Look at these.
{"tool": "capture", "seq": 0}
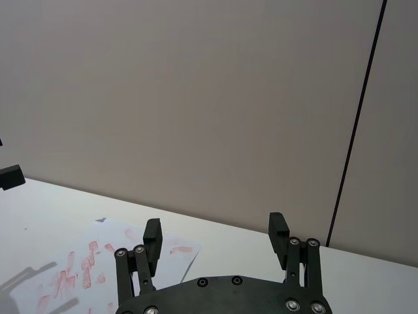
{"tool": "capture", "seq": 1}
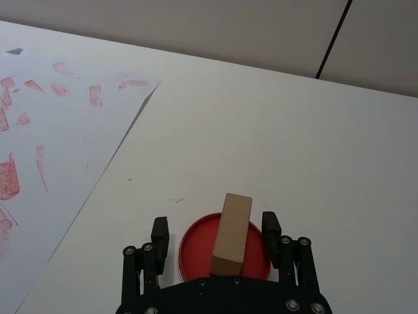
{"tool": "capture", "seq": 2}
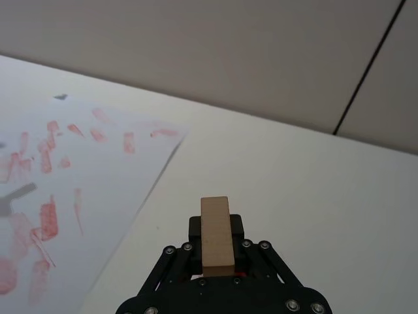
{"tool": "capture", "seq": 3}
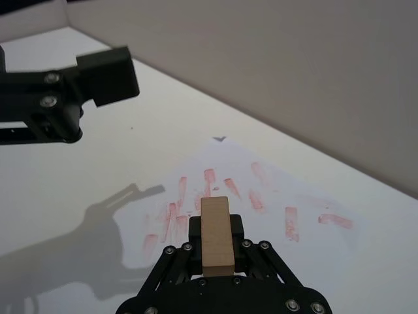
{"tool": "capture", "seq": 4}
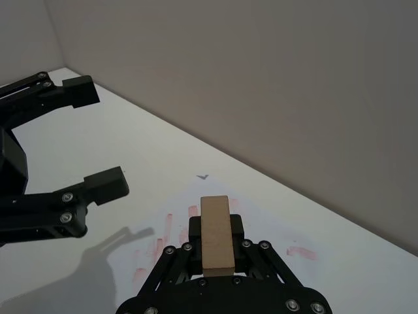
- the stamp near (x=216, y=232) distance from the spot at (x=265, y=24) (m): 0.27
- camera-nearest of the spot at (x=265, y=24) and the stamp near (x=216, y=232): stamp near (x=216, y=232)
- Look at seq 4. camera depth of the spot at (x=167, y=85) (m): 0.46
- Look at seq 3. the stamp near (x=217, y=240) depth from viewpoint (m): 0.14
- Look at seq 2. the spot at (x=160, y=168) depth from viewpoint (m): 0.30
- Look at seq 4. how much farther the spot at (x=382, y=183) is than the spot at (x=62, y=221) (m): 0.19
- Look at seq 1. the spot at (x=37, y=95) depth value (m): 0.29
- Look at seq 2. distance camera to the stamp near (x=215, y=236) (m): 0.14
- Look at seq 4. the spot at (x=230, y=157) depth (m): 0.44
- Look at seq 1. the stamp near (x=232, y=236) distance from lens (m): 0.15
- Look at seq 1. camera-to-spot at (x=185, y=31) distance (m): 0.36
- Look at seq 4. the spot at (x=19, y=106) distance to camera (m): 0.17
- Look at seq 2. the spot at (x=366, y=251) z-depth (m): 0.25
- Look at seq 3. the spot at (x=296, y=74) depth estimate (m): 0.33
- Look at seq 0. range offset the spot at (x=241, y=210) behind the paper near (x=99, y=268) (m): 0.11
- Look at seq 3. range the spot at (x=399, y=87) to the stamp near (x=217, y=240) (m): 0.26
